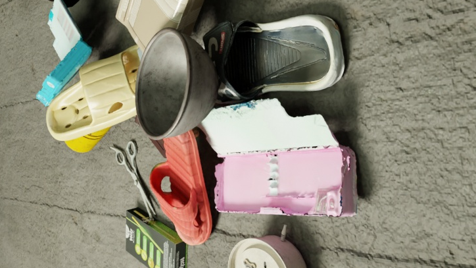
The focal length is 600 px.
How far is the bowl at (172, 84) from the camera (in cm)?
79.1
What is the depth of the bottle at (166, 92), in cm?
92.1
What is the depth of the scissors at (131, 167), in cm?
108.9
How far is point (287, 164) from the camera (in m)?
0.738
